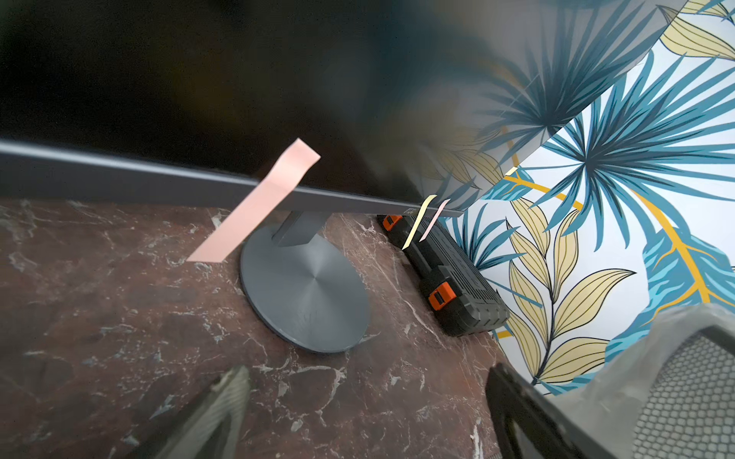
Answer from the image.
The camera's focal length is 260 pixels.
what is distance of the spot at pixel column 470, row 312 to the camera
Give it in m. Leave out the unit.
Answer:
0.504
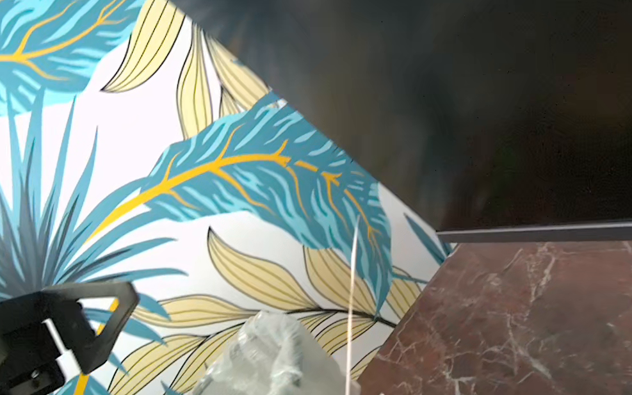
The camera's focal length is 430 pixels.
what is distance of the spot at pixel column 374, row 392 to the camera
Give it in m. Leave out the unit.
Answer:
0.649
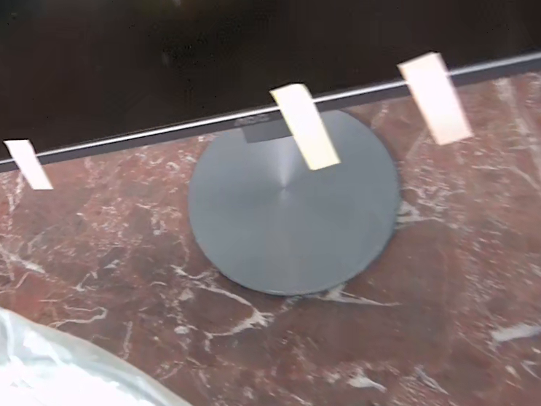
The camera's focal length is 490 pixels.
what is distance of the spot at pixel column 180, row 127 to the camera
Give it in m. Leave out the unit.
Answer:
0.359
